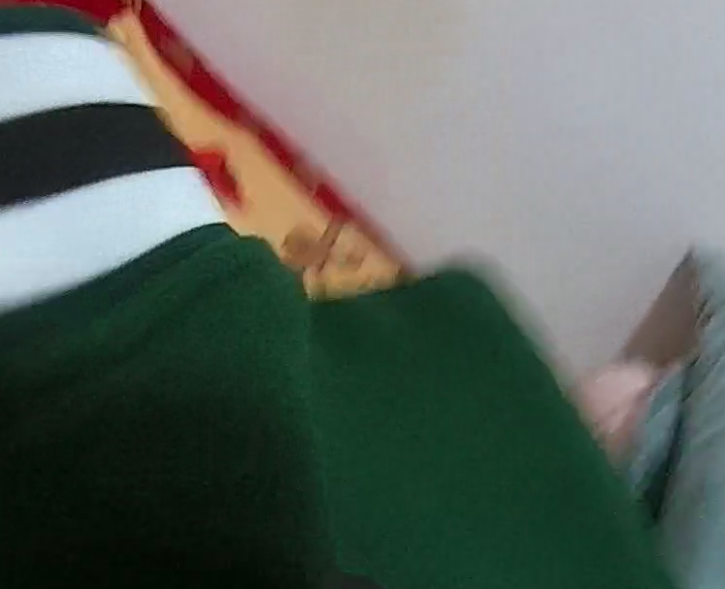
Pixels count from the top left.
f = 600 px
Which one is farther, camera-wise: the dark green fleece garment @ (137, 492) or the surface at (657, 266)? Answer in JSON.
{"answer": "surface at (657, 266)"}
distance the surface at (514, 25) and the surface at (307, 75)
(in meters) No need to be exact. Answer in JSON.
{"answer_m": 0.25}
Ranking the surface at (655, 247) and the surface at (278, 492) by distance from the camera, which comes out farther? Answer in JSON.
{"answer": "surface at (655, 247)"}
